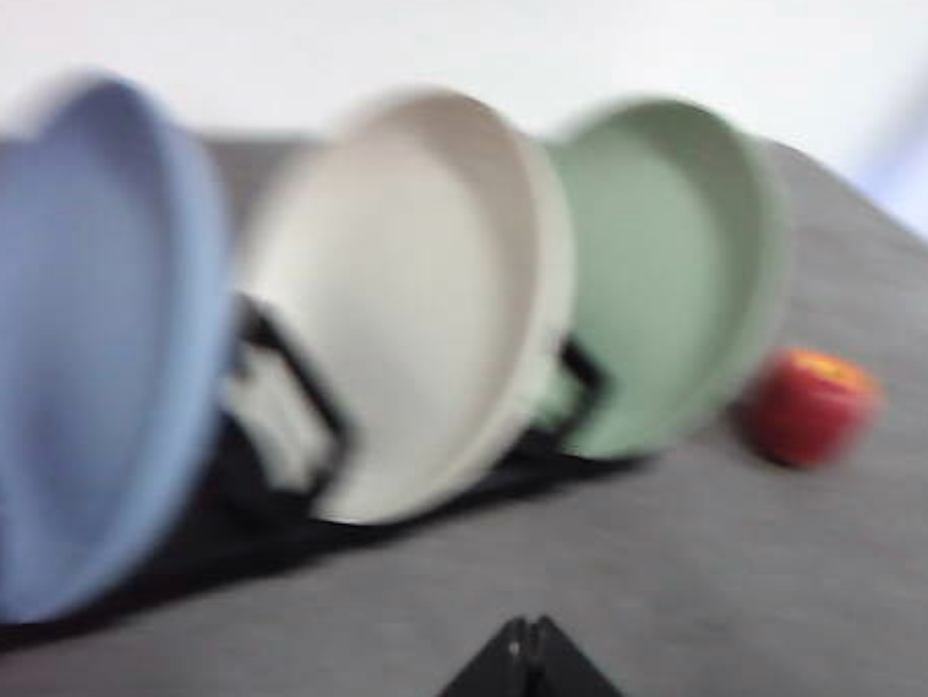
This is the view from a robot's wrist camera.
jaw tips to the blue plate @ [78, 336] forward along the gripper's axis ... 20.8 centimeters
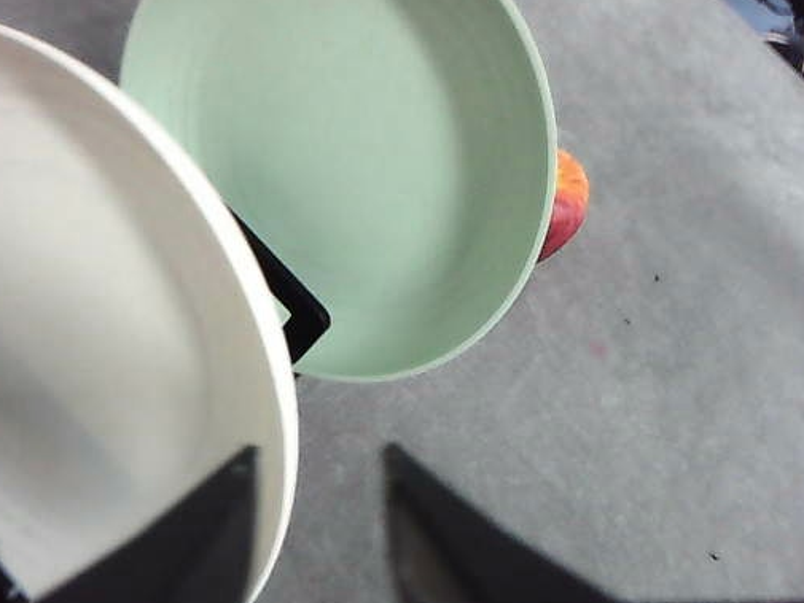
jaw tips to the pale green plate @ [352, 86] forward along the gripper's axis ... 20.7 centimeters
